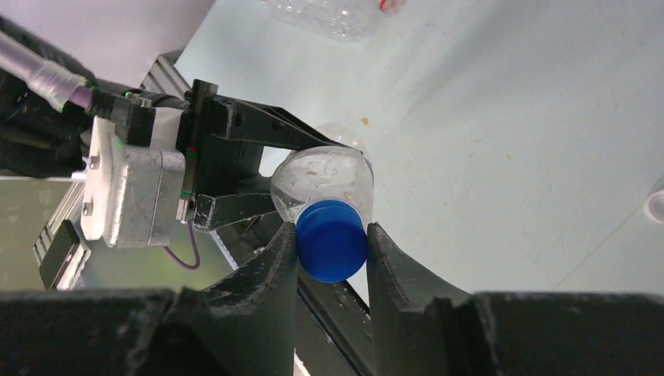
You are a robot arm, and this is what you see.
How far does the camera sit from the spot at pixel [636, 68]? Use centimeters. Just the number.
Answer: 32.2
Which of the two, the spot at pixel [294, 131] or the spot at pixel [617, 117], is further from the camera?
Answer: spot at pixel [617, 117]
In this image, which is closer: the spot at pixel [475, 178] or the spot at pixel [17, 118]?
Answer: spot at pixel [17, 118]
which is nearer, the spot at pixel [646, 186] or the spot at pixel [343, 262]
Answer: spot at pixel [343, 262]
How far does the spot at pixel [636, 68] sit from the spot at pixel [294, 131]? Use centimeters. Just the number.
Answer: 34.3
